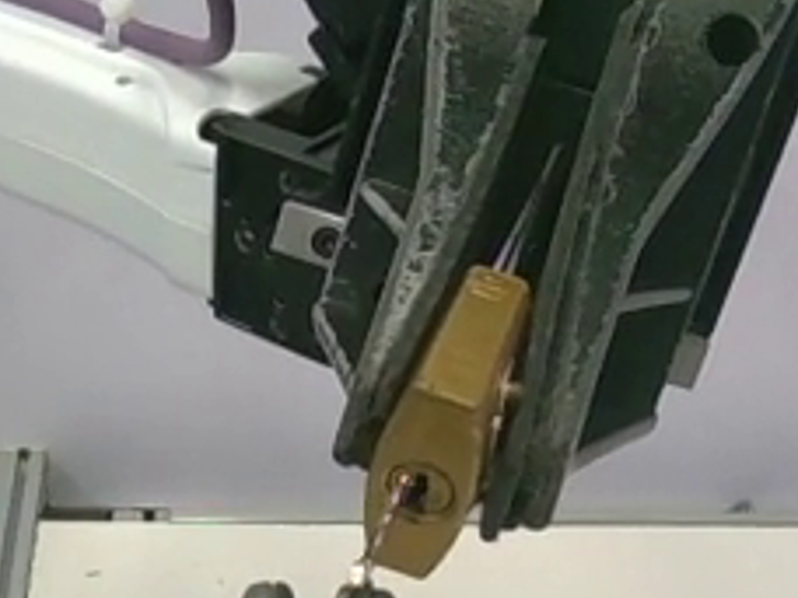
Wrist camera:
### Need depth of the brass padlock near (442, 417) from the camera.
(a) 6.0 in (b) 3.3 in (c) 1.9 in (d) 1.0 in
a

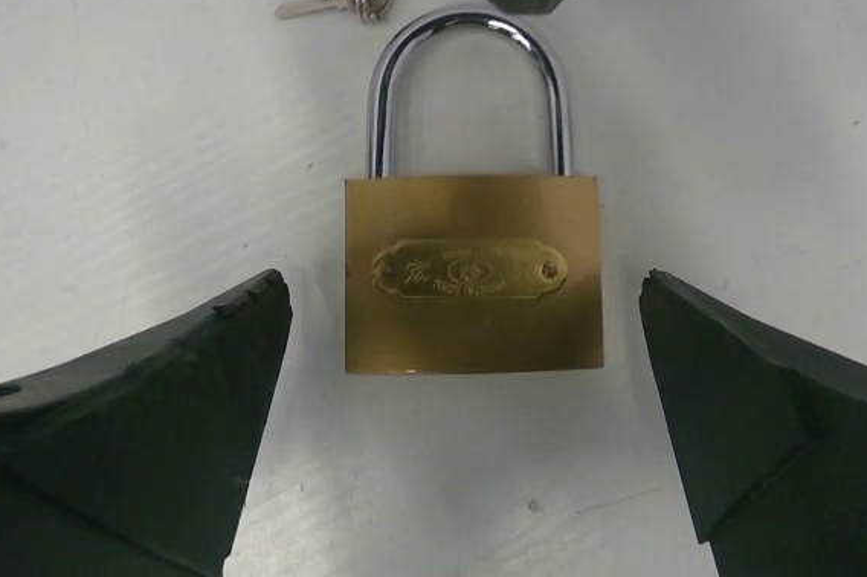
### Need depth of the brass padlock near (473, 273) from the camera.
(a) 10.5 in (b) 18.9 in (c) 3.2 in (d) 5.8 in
d

